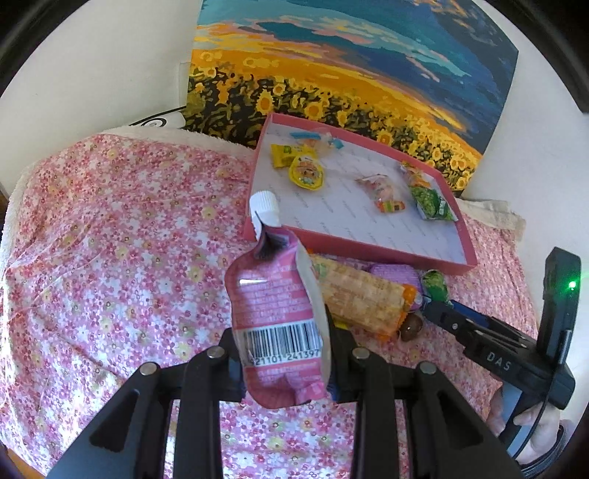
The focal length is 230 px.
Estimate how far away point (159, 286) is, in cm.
15.0
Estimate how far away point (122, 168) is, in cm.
18.0
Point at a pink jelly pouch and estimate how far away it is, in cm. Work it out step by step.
Position in the image: (272, 295)
Edge pixels: (232, 324), (324, 308)
Size in pixels = √((324 - 232)² + (324 - 308)²) = 93 px
Real size ≈ 3.4 cm
Distance from the camera = focal length · real size / size in pixels = 230 · 3.4 / 93 = 8.4 cm
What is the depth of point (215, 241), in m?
0.179
